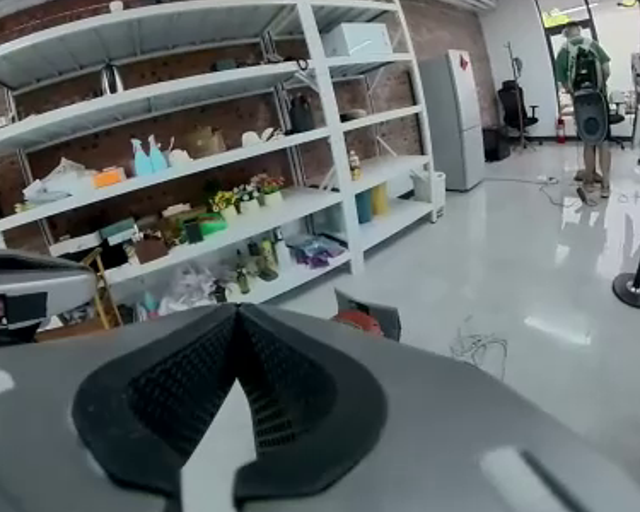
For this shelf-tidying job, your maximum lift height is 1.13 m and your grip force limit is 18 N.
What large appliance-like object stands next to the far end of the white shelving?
A tall, light grey refrigerator stands next to the far end of the shelving.
Say which is nearer to the lens: the spot at (389, 81) or the spot at (120, 137).
the spot at (120, 137)
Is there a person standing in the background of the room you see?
Yes, a person is standing in the background near the doorway.
Are the camera and the spot located at (359, 320) separated by more than 2ft? Answer yes or no.
yes
What's the camera's distance to the spot at (456, 176)?
around 9.0ft
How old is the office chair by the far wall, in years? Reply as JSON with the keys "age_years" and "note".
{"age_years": null, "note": "The chair's age can't be told from the photo."}
Estimate how far from the lens the spot at (82, 17) is.
around 2.4ft
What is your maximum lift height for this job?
My maximum lift height for this job is 1.13 m.
